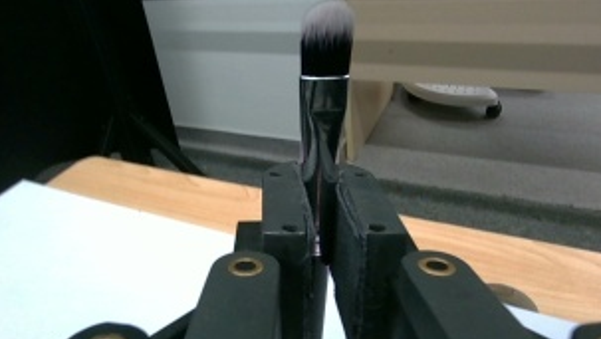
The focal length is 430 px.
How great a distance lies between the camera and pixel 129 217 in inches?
17.44

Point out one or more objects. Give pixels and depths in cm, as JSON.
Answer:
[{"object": "makeup brush", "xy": [324, 84], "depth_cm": 9.6}]

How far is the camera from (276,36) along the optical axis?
55.23 inches

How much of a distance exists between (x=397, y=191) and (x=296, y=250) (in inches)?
54.25

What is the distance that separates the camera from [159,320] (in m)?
0.327

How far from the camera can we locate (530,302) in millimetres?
331

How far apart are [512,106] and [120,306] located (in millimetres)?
1809

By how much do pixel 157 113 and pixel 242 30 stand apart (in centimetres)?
42.3

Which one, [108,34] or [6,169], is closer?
[6,169]

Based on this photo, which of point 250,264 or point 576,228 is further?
point 576,228

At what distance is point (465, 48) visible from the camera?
4.062 feet

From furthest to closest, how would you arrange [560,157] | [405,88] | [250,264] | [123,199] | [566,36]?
[405,88]
[560,157]
[566,36]
[123,199]
[250,264]

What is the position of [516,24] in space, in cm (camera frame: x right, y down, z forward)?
(56.3, -37.8, 115.5)

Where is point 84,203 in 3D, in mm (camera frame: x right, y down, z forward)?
(-245, 38, 474)

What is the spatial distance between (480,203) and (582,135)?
1.815 ft

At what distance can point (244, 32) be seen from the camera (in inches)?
56.55

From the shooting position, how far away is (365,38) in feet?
4.357

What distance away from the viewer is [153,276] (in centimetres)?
36.7
